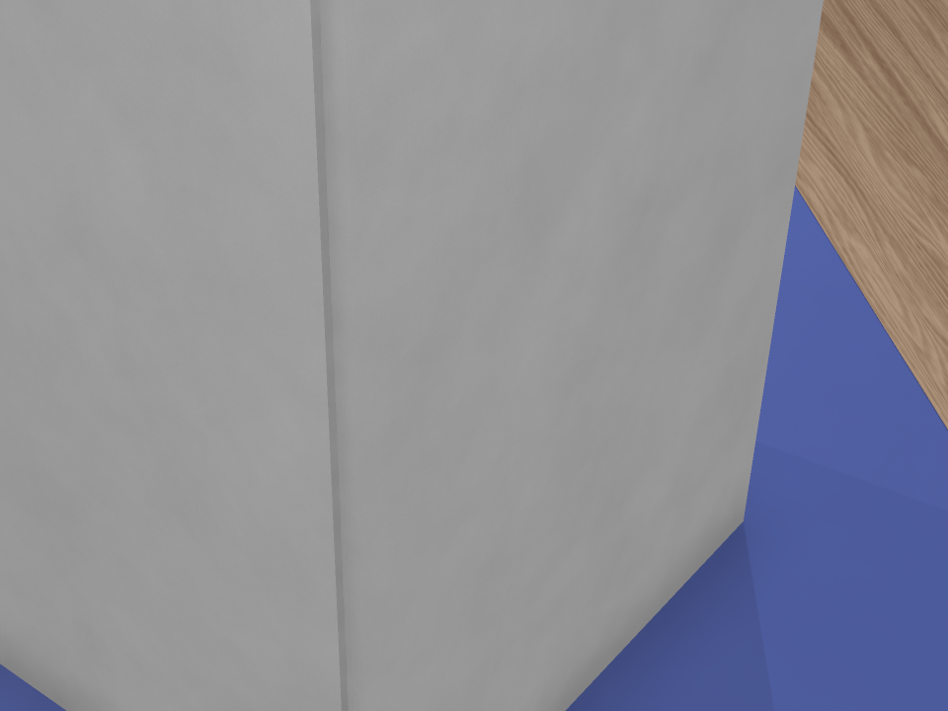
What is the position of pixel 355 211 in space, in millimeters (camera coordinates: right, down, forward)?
(-34, -41, 534)

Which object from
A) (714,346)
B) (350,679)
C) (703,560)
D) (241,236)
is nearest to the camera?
(241,236)

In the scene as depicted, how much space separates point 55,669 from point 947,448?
0.46 m

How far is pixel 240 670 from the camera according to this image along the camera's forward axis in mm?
708

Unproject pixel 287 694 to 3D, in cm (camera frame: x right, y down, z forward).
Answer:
(-6.9, 12.5, 69.5)

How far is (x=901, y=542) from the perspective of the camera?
92.0 cm

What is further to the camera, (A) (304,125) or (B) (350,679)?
(B) (350,679)

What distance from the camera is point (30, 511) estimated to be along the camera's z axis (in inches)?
29.57

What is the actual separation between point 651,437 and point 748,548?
15.4cm

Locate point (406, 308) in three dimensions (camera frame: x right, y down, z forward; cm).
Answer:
(-2.1, -1.4, 57.9)

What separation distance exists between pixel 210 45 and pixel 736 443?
0.42 m

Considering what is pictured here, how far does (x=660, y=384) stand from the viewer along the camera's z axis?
770 mm

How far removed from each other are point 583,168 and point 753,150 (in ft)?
0.45

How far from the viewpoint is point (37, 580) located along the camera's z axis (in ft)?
2.56

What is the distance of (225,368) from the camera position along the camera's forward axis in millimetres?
607

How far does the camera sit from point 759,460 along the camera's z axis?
37.92 inches

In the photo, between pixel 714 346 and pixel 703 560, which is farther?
pixel 703 560

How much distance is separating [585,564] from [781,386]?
0.864 feet

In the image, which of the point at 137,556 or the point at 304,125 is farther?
the point at 137,556

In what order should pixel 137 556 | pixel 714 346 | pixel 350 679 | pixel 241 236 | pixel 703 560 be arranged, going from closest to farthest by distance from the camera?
pixel 241 236, pixel 350 679, pixel 137 556, pixel 714 346, pixel 703 560

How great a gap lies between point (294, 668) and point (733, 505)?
298mm

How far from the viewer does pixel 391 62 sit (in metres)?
0.52

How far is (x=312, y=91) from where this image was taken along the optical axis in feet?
1.67
